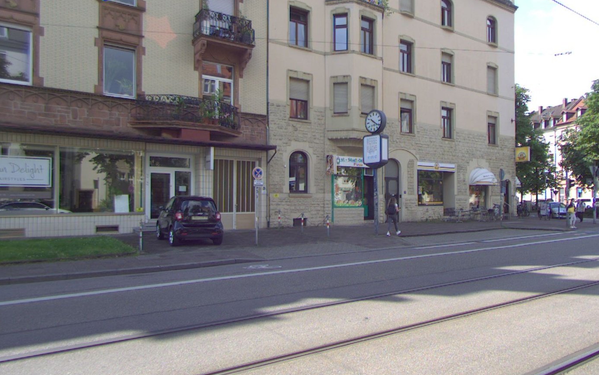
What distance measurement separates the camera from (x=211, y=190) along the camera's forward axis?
18.9m

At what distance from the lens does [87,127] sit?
626 inches

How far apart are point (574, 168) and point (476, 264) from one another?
1632 inches

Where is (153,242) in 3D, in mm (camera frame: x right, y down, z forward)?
(-4573, 1657, 13455)

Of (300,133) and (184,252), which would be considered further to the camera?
(300,133)

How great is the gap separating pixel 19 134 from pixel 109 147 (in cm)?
303

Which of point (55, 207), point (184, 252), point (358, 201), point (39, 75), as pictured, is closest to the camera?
point (184, 252)

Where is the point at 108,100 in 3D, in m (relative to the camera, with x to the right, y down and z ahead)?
(-7.22, -3.16, 16.28)

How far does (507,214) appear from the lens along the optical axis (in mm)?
30386

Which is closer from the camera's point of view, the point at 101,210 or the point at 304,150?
the point at 101,210

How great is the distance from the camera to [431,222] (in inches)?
900

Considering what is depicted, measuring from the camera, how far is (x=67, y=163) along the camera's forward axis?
19838mm

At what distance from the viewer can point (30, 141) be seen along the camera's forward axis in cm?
1523

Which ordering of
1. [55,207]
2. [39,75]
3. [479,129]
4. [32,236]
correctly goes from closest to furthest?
[32,236], [39,75], [55,207], [479,129]

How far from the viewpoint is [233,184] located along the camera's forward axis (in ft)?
63.7

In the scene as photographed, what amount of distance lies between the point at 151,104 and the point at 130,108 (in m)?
0.83

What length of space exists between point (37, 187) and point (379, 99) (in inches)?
675

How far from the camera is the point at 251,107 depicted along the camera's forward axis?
64.7ft

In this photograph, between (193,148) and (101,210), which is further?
(193,148)

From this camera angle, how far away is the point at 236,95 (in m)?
19.2

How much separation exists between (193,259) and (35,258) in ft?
11.7

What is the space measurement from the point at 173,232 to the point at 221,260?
285 cm

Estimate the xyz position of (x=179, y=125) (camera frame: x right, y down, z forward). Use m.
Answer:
(-4.70, -2.34, 16.94)
